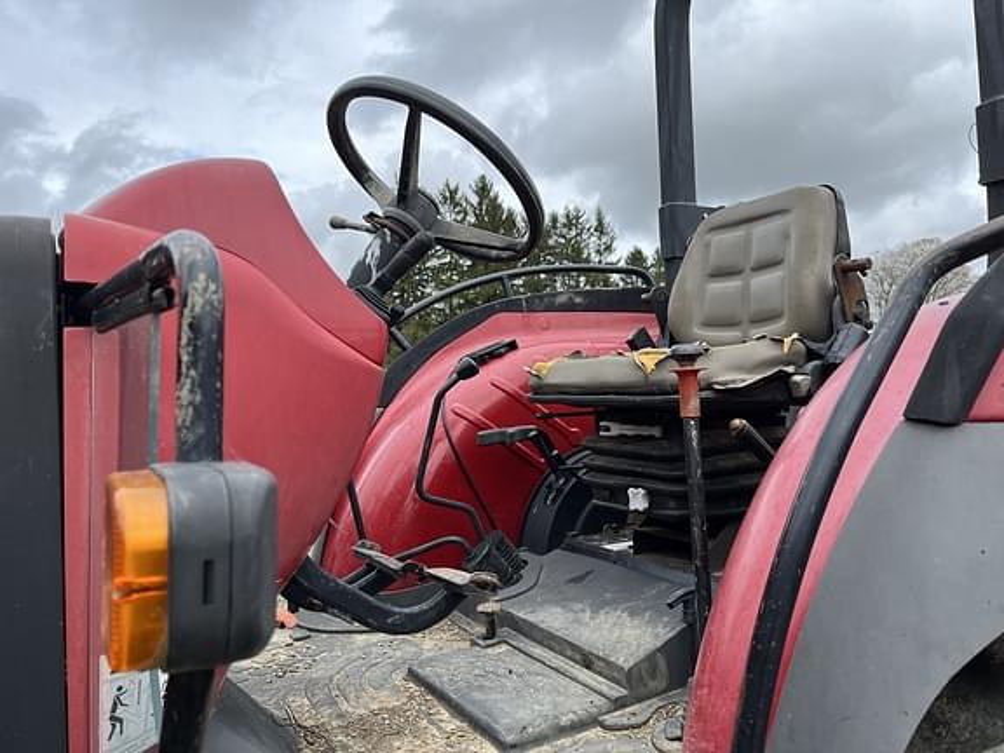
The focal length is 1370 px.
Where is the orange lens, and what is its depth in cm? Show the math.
Pixel: (136, 570)
Opposite edges: (136, 471), (136, 668)
Size in the image = 668 − 471 = 197 px
Real size ≈ 15.2 cm
Depth = focal length × real size / size in the image = 1370 × 15.2 / 197 = 105.7 cm
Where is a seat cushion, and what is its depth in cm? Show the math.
Pixel: (663, 366)
Opposite edges: (530, 380), (806, 356)
Size in the image = √((806 − 530)² + (380 − 356)²) = 277 px
Real size ≈ 40.1 cm
Depth = focal length × real size / size in the image = 1370 × 40.1 / 277 = 198.3 cm
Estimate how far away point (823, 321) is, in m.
2.28
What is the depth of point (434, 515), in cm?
224.8
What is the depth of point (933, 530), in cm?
139.4
